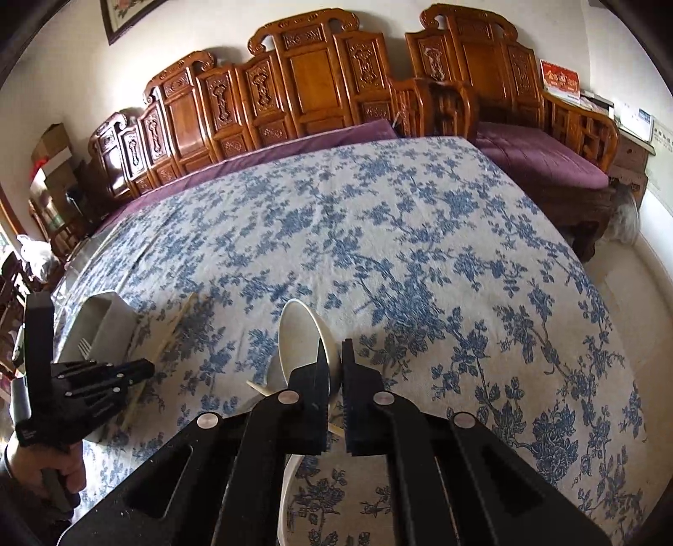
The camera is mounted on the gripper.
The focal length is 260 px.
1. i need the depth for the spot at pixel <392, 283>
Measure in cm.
approx. 24.3 centimetres
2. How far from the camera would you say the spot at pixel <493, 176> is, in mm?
approx. 347 millimetres
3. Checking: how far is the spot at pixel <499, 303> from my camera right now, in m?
approx. 0.202 metres
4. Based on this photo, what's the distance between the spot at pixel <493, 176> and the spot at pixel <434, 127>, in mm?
approx. 288 millimetres
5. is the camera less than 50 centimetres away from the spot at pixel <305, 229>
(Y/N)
Y
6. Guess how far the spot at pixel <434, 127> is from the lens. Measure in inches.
approx. 21.1 inches
